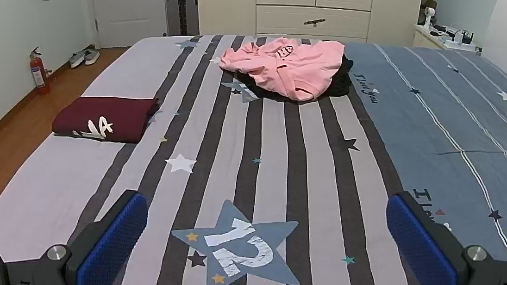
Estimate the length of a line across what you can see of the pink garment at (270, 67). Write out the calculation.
Physical size ~ 40.0 cm
Endpoints: (219, 64), (336, 72)
Size in the image = sqrt((336 - 219)**2 + (72 - 64)**2) = 117 px
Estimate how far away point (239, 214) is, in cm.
49.2
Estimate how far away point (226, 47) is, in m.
1.192
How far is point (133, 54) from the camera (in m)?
1.151
